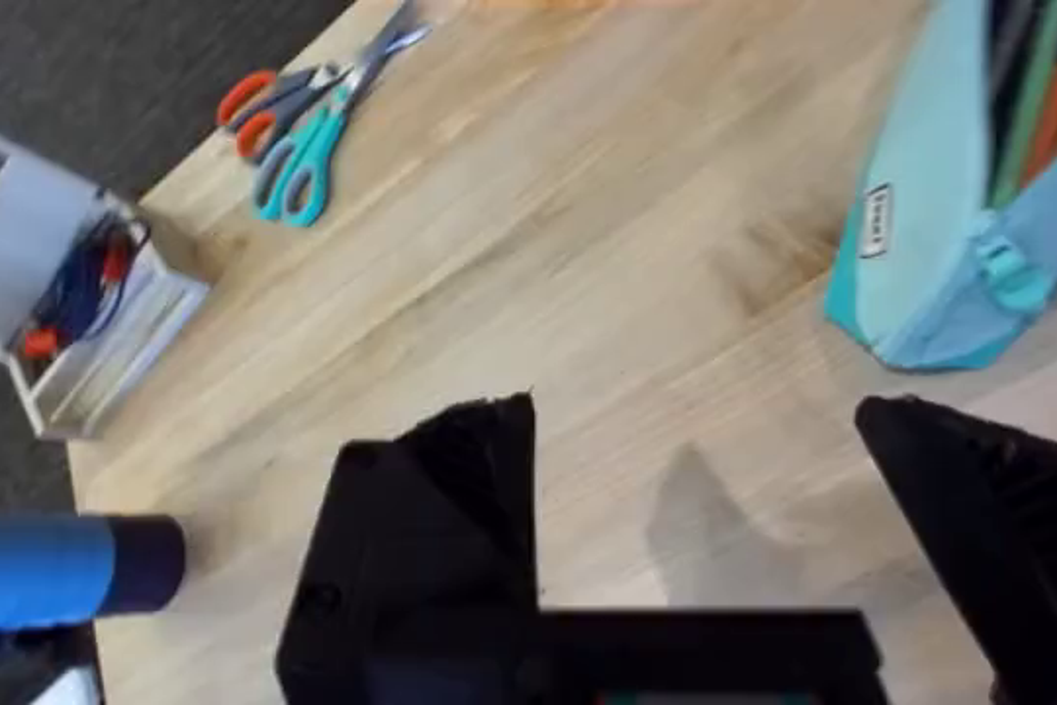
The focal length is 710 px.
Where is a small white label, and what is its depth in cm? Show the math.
Location: (879, 202)
Edges: (874, 256), (881, 186)
Span in pixels = √((881 − 874)² + (256 − 186)²) = 70 px
Physical span ≈ 3.2 cm
Distance from the camera = focal length × physical span / span in pixels = 710 × 3.2 / 70 = 32.5 cm
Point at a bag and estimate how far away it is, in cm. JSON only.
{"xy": [954, 265], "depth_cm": 26.5}
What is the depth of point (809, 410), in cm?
36.0
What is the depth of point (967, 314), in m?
0.284
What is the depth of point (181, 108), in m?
2.156
